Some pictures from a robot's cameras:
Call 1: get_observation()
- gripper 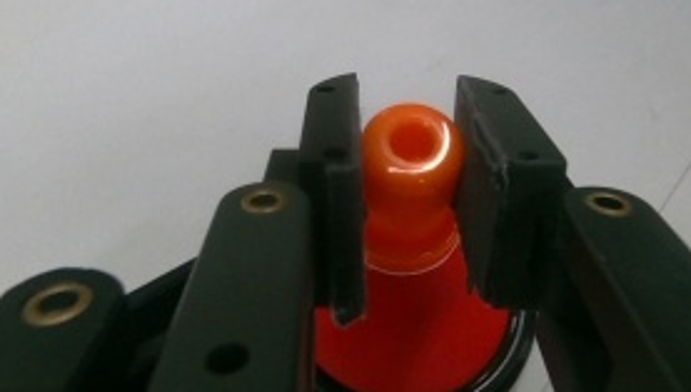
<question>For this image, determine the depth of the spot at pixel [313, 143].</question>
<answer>83 mm</answer>
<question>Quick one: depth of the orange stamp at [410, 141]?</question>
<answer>100 mm</answer>
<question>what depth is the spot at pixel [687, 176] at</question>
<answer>169 mm</answer>
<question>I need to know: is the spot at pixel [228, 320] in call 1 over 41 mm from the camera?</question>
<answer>Yes</answer>
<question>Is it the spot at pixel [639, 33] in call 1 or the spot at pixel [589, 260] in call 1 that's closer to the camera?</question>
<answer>The spot at pixel [589, 260] in call 1</answer>
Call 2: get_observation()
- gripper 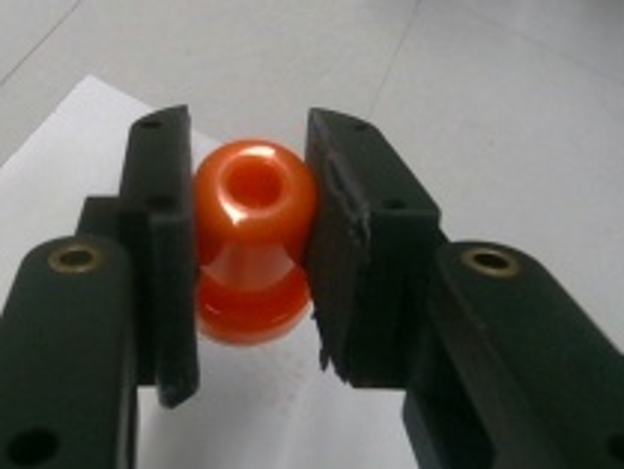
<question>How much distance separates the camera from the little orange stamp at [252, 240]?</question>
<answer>95 mm</answer>
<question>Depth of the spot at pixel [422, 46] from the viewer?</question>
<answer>219 mm</answer>
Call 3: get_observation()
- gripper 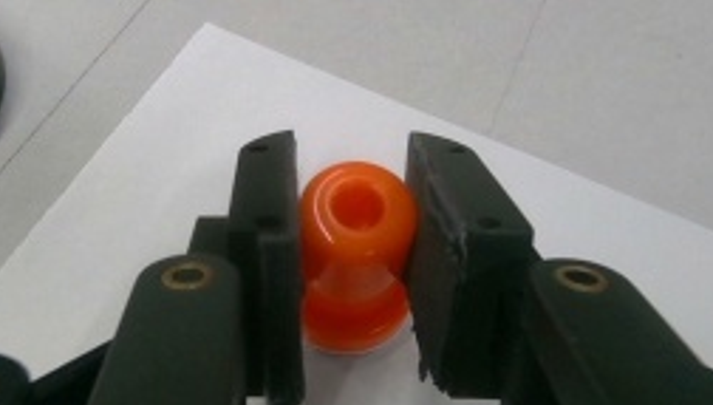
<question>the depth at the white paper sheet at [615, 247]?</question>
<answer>131 mm</answer>
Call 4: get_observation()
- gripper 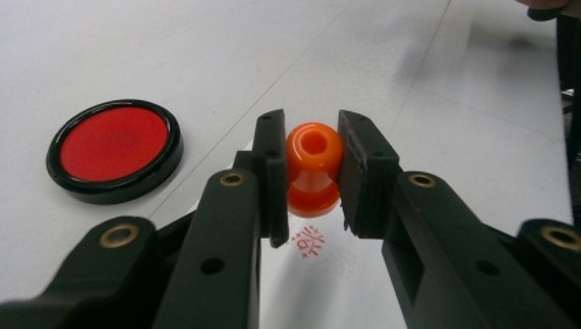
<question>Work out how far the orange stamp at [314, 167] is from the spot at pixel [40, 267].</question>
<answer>133 mm</answer>
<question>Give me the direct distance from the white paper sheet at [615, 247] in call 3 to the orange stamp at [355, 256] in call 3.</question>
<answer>65 mm</answer>
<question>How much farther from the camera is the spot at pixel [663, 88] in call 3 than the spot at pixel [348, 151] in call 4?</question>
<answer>63 mm</answer>
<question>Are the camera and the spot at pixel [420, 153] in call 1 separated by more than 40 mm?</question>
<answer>Yes</answer>
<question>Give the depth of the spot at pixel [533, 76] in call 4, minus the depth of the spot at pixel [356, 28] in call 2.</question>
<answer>37 mm</answer>
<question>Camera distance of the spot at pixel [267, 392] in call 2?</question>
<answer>140 mm</answer>
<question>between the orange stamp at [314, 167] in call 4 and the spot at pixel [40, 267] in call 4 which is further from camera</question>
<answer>The spot at pixel [40, 267] in call 4</answer>
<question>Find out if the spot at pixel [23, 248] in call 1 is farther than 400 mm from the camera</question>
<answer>No</answer>
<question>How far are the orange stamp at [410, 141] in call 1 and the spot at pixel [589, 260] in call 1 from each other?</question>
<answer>43 mm</answer>
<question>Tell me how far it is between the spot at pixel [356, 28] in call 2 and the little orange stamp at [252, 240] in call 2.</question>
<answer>139 mm</answer>
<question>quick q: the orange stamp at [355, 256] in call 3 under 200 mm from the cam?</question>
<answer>Yes</answer>
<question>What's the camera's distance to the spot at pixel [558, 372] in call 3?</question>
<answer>66 mm</answer>
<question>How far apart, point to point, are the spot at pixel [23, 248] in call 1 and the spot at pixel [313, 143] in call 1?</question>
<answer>105 mm</answer>
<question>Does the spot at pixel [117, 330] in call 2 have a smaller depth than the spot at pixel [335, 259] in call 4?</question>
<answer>Yes</answer>
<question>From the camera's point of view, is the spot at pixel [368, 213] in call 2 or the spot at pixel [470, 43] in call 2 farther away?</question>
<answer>The spot at pixel [470, 43] in call 2</answer>
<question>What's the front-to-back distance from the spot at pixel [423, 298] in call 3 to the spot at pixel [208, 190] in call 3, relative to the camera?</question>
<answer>35 mm</answer>
